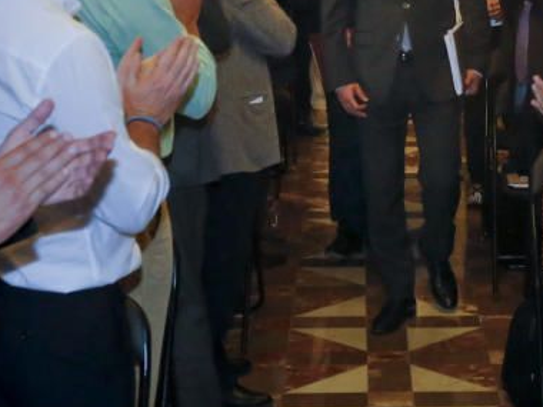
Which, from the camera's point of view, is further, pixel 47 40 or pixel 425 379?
pixel 425 379

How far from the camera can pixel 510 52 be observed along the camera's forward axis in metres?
6.85

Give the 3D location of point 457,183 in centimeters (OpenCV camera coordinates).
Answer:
(74, -8, 657)

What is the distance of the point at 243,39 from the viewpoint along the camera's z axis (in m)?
5.62

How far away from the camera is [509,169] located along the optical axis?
6.87 m

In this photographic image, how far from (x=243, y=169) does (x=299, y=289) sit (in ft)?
5.36

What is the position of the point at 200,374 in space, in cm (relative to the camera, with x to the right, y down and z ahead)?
(-20, 50, 488)

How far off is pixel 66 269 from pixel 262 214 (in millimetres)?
3139

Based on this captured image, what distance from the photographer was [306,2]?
8038 millimetres

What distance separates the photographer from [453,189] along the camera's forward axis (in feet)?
21.6

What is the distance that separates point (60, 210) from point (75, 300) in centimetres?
19

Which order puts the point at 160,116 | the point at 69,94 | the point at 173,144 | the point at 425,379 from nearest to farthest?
1. the point at 69,94
2. the point at 160,116
3. the point at 173,144
4. the point at 425,379

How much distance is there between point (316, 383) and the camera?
230 inches

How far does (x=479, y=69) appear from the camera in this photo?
6585mm

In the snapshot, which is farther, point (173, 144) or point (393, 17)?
point (393, 17)

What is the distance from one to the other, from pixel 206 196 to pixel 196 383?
27.3 inches

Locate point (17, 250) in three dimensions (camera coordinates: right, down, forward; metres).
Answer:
(-0.50, 0.09, 3.35)

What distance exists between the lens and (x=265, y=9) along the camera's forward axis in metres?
5.58

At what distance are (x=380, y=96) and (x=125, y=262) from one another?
304cm

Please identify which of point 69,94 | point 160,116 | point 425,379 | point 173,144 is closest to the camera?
point 69,94

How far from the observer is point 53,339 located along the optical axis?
338 cm

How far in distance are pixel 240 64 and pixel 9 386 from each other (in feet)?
7.72

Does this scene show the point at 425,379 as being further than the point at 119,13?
Yes
